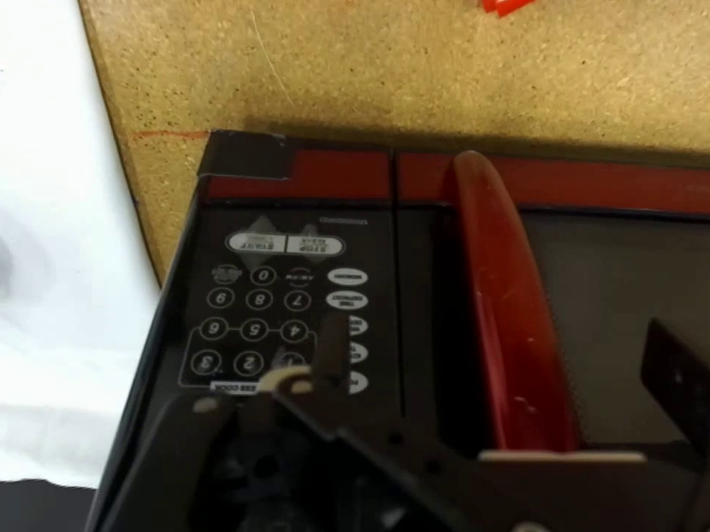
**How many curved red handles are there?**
Just one.

**Has the red door handle at (517, 326) got more than 9cm of space between it and the camera? Return a boolean.**
True

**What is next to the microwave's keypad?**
The microwave door with its curved handle is next to the keypad.

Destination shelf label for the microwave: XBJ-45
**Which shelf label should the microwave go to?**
The microwave should go to the shelf labelled XBJ-45.

**Which is at less depth: the surface at (709, 338) or the surface at (676, 159)?**
The surface at (709, 338)

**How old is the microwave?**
Can't tell from the photo.

